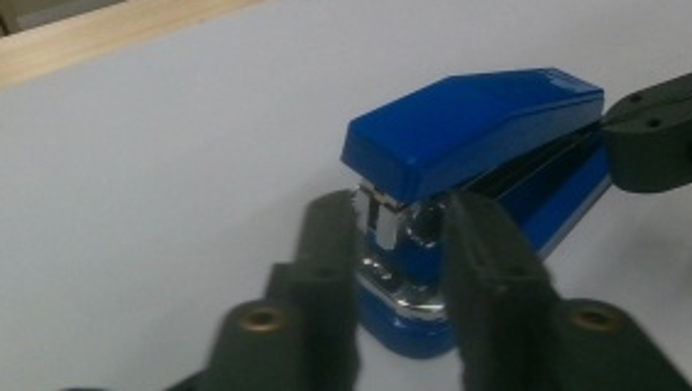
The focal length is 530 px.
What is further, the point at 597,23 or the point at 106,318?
the point at 597,23

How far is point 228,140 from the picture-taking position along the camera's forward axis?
222 millimetres

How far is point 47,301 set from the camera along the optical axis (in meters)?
0.163

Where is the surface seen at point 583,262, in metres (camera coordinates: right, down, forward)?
(0.080, 0.023, 0.178)

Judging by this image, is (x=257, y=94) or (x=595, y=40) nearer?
(x=257, y=94)

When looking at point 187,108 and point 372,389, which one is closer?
point 372,389

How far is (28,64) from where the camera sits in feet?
0.996

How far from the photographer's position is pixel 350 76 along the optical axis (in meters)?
0.259

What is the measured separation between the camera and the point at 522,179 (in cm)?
17.5

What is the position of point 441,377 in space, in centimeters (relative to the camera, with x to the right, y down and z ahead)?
(2.7, 5.1, 14.7)

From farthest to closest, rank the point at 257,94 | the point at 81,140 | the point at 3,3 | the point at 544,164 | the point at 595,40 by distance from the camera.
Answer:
the point at 3,3 → the point at 595,40 → the point at 257,94 → the point at 81,140 → the point at 544,164

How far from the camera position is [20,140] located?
0.219 metres

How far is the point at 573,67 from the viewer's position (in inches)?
10.65

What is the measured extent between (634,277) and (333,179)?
4.33 inches

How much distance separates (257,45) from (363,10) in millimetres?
70

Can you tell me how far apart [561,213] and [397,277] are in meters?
0.069

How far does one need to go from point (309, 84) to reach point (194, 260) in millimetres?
112

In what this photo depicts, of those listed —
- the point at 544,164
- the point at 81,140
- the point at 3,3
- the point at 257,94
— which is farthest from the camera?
the point at 3,3

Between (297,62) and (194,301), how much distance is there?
14.6 centimetres

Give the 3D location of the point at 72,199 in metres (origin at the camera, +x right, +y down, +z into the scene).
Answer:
(-0.101, 0.001, 0.196)

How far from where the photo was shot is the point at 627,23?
1.010 ft

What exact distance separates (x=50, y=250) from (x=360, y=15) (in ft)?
0.679

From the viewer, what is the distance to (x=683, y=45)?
0.950ft
